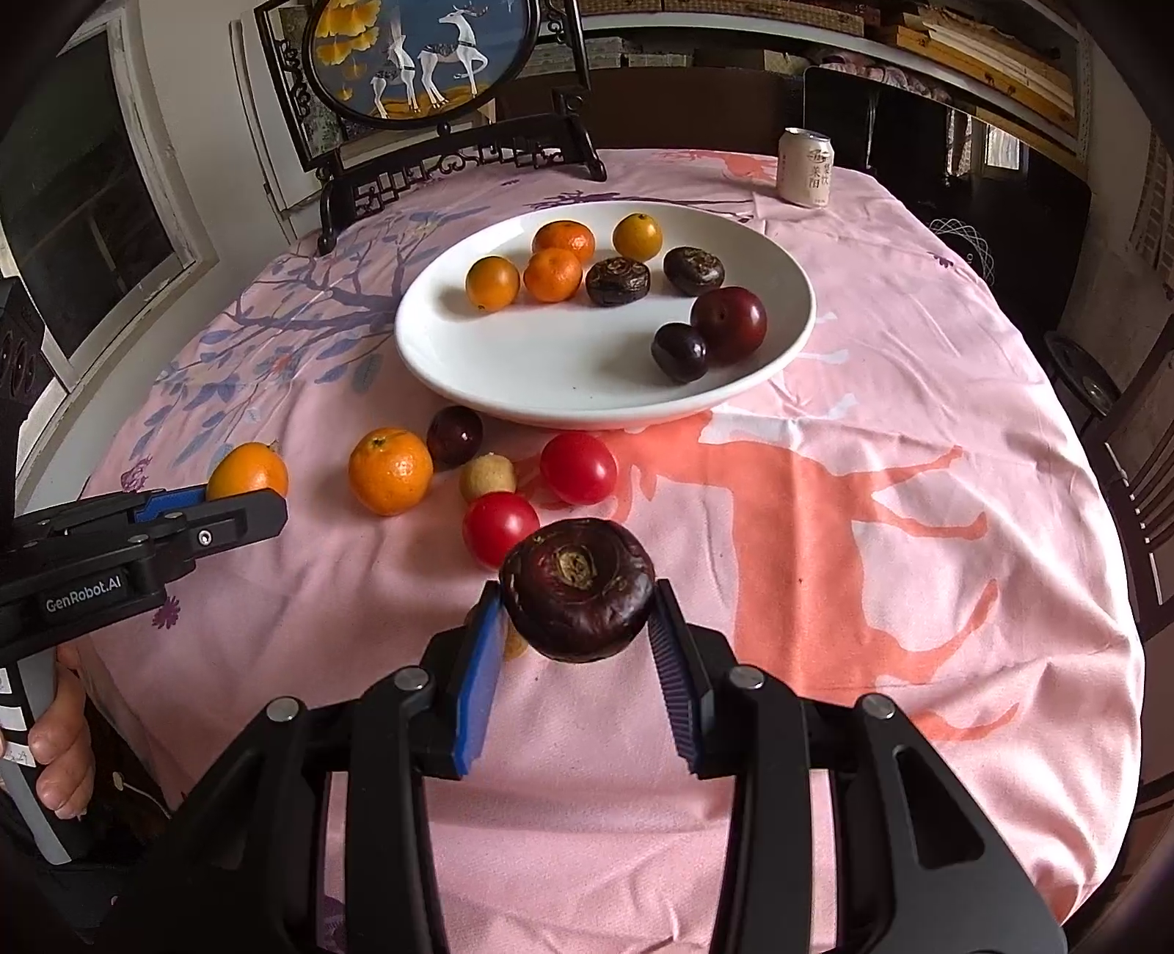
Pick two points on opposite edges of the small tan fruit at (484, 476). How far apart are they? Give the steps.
Real size: about 2.4 cm
Edges: (460, 483), (514, 469)
Size in the image = sqrt((514 - 460)^2 + (483 - 469)^2) = 56 px
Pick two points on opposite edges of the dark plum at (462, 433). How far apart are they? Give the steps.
Real size: about 2.8 cm
Edges: (427, 446), (483, 426)
Size in the image = sqrt((483 - 427)^2 + (446 - 426)^2) = 59 px
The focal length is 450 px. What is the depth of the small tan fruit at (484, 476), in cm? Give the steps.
Distance from the camera = focal length * real size / size in the image = 450 * 2.4 / 56 = 19.3 cm
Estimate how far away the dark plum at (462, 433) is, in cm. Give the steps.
Distance from the camera = focal length * real size / size in the image = 450 * 2.8 / 59 = 21.4 cm
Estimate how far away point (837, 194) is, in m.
0.42
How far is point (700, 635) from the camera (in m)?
0.09
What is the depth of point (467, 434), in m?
0.20
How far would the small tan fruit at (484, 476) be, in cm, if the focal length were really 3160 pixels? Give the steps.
Distance from the camera = focal length * real size / size in the image = 3160 * 2.4 / 56 = 135.4 cm
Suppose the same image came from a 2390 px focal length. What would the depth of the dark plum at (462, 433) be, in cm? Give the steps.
Distance from the camera = focal length * real size / size in the image = 2390 * 2.8 / 59 = 113.4 cm
